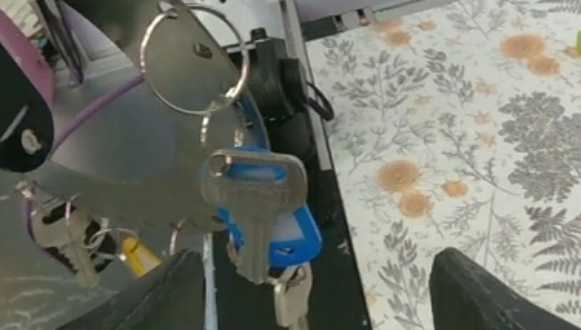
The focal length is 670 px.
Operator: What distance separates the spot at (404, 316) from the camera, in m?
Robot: 0.51 metres
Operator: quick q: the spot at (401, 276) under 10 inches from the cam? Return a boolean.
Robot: false
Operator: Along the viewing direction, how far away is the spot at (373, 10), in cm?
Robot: 87 centimetres
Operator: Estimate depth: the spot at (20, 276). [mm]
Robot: 648 millimetres
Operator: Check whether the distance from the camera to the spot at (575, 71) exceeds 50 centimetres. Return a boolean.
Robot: true
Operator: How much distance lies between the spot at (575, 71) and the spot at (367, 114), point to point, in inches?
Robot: 8 inches
